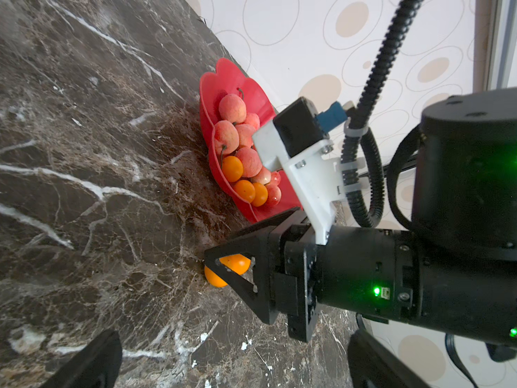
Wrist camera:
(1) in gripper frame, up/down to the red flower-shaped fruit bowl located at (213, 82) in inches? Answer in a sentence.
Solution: In the tool frame, the red flower-shaped fruit bowl located at (213, 82)'s up/down displacement from the approach line is 3.4 inches up.
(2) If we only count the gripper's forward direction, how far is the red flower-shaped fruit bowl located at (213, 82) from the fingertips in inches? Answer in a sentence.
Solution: Only counting the approach direction, the red flower-shaped fruit bowl located at (213, 82) is forward of the fingertip plane by 10.5 inches.
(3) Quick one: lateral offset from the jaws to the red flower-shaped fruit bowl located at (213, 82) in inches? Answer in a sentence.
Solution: I need to move sideways to line up with the red flower-shaped fruit bowl located at (213, 82), and the move is 1.0 inches to the left.
